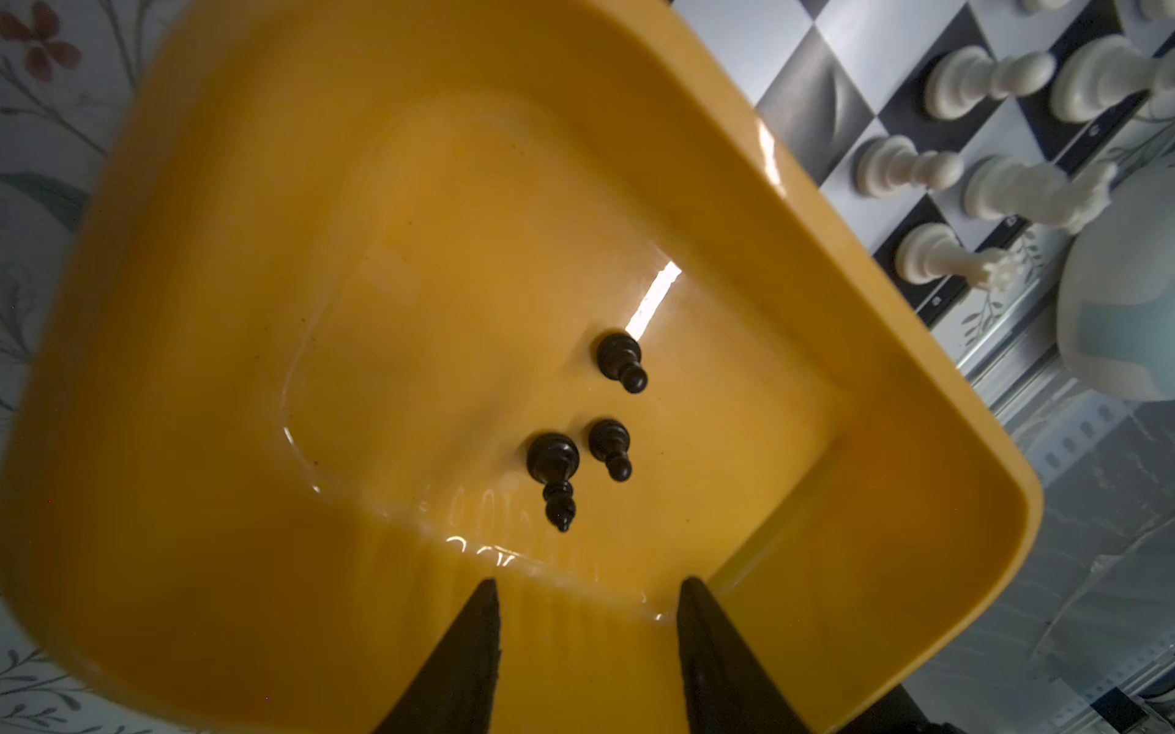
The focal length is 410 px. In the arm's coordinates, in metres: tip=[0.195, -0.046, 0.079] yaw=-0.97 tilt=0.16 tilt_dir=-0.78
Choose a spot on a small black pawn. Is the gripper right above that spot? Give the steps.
Small black pawn: at (609, 441)
Spot straight below the gripper: (557, 446)
Gap right in the picture ≈ 0.019 m
Gap up in the picture ≈ 0.001 m
Picture right, in the arm's axes = (cos(yaw), sin(yaw)) = (cos(-0.97), sin(-0.97)) = (0.565, -0.825)
Picture up, in the arm's axes = (-sin(yaw), cos(yaw)) = (0.825, 0.565)
Move = gap right × picture right + gap up × picture up = 0.019 × (0.565, -0.825) + 0.001 × (0.825, 0.565) = (0.012, -0.015) m
New position = tip + move = (0.195, -0.046) + (0.012, -0.015) = (0.207, -0.061) m
Distance to move = √(0.012² + (-0.015)²) = 0.019 m
Lined up (within 0.02 m)? 0.019 < 0.02, so yes
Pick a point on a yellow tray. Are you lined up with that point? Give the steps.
Yellow tray: at (406, 192)
Spot straight below the gripper: (557, 446)
Gap right in the picture ≈ -0.038 m
Gap up in the picture ≈ 0.079 m
Picture right, in the arm's axes = (cos(yaw), sin(yaw)) = (cos(-0.97), sin(-0.97)) = (0.565, -0.825)
Picture up, in the arm's axes = (-sin(yaw), cos(yaw)) = (0.825, 0.565)
Move = gap right × picture right + gap up × picture up = -0.038 × (0.565, -0.825) + 0.079 × (0.825, 0.565) = (0.044, 0.076) m
New position = tip + move = (0.195, -0.046) + (0.044, 0.076) = (0.239, 0.030) m
Distance to move = √(0.044² + 0.076²) = 0.088 m
Lined up (within 0.02 m)? 0.088 ≥ 0.02, so no
